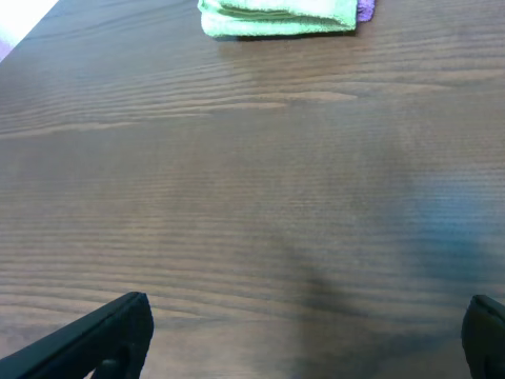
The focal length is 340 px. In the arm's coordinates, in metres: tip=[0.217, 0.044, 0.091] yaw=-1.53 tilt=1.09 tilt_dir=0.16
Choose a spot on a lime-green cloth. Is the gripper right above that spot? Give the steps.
Lime-green cloth: pixel (234, 17)
Where the gripper would land: (342, 366)
Gap right in the image ≈ -0.087 m
Gap up in the image ≈ 0.313 m
Image right, in the arm's axes = (cos(yaw), sin(yaw)) = (cos(-1.53), sin(-1.53)) = (0.041, -0.999)
Image up, in the arm's axes = (-sin(yaw), cos(yaw)) = (0.999, 0.041)
Move = gap right * image right + gap up * image up = -0.087 * (0.041, -0.999) + 0.313 * (0.999, 0.041) = (0.309, 0.100) m
Target = tip + move = (0.217, 0.044) + (0.309, 0.100) = (0.526, 0.144) m
Length of the move = sqrt(0.309^2 + 0.100^2) = 0.325 m
Lined up (within 0.02 m)? 0.325 >= 0.02, so no
